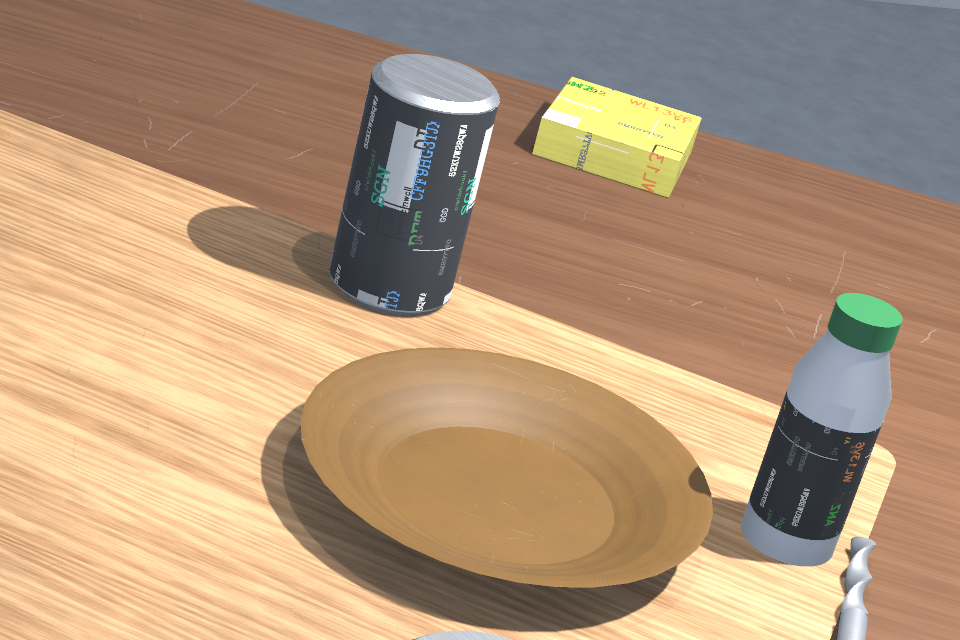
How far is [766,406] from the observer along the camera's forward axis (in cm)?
104.8

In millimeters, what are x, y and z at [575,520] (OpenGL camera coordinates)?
(43, -90, -903)

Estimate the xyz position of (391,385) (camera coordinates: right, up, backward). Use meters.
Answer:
(-0.042, -0.031, -0.947)

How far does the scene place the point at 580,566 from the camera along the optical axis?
2.838 feet

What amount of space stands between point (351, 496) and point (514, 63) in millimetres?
3260

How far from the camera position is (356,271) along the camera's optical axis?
40.72 inches

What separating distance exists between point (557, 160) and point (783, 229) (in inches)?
5.85

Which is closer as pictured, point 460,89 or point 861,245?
point 460,89

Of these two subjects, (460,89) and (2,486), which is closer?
(2,486)

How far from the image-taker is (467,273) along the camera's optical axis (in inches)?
43.58

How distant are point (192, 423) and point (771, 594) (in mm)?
271

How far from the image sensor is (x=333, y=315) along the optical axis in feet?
3.371

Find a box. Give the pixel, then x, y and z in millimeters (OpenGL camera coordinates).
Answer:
(617, 136), at (86, 115, -1260)

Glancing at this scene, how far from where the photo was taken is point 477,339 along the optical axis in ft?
3.412

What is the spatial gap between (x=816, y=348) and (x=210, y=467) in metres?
0.273

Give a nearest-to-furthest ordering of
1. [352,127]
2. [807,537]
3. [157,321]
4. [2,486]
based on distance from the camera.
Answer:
[2,486], [807,537], [157,321], [352,127]

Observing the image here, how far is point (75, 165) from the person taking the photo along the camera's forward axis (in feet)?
3.644

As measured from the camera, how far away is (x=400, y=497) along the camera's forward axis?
0.887m
